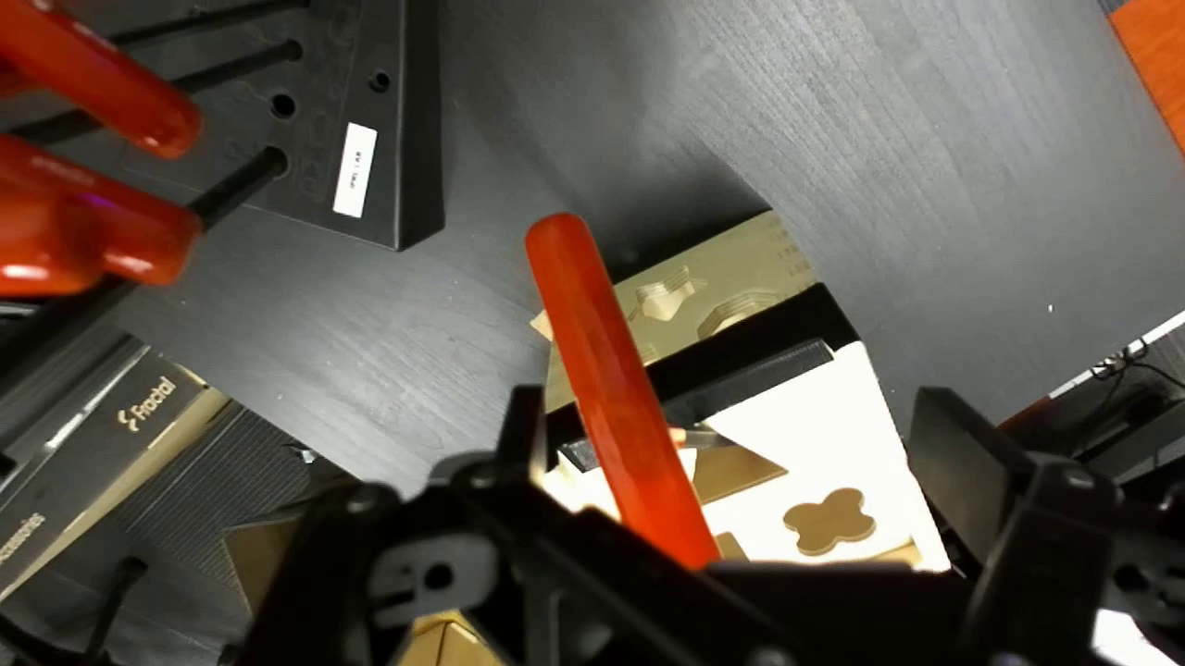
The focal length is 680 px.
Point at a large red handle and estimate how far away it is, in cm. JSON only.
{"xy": [623, 419], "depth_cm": 16.9}
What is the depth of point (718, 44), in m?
0.337
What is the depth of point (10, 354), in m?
0.173
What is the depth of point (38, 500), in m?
0.579
